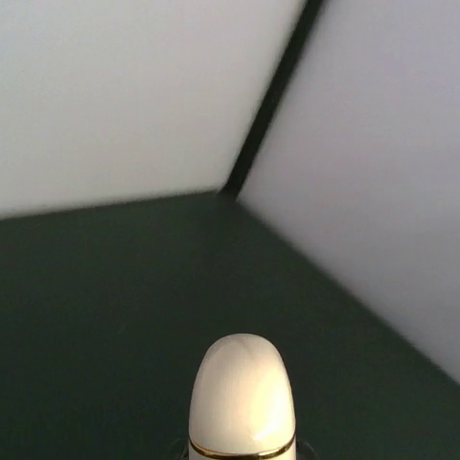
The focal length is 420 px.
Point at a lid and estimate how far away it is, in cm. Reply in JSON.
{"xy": [242, 409], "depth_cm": 8.0}
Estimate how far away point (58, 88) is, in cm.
49.3
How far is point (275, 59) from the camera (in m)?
0.740
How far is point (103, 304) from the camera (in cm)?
48.1
